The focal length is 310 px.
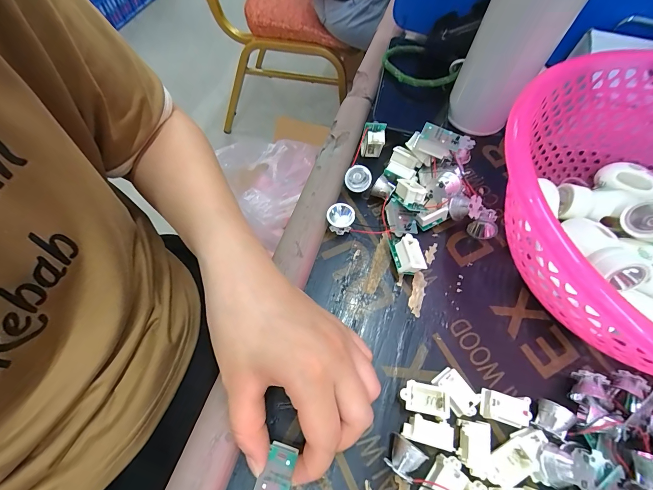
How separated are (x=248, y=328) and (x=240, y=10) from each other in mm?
1905

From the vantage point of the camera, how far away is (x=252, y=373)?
6.53 inches

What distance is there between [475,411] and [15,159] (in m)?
0.307

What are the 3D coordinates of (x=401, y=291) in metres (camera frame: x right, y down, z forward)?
(0.059, 0.036, 0.244)

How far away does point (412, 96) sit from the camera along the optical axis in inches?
12.92

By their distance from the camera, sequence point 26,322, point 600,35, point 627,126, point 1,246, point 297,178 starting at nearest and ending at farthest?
point 1,246, point 26,322, point 627,126, point 600,35, point 297,178

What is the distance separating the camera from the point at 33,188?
7.04 inches

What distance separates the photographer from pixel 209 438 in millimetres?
187

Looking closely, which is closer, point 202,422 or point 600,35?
point 202,422

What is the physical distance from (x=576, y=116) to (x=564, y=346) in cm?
19.0

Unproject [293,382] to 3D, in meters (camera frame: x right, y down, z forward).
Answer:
(-0.017, 0.070, 0.158)

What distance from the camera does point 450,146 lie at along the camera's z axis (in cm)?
25.0

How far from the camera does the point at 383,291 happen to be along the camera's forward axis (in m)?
0.244

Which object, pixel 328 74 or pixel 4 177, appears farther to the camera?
pixel 328 74

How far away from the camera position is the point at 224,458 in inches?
7.25

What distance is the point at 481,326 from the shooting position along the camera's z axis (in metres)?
0.233

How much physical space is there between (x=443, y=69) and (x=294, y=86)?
1.169m

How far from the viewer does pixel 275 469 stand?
0.178m

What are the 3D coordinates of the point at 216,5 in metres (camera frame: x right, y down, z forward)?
(-0.309, -0.669, 0.866)

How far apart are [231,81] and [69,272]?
1.832 meters

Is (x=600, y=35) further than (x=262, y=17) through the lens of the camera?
No

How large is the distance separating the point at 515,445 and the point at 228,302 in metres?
0.193

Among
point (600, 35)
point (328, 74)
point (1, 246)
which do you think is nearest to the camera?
point (1, 246)
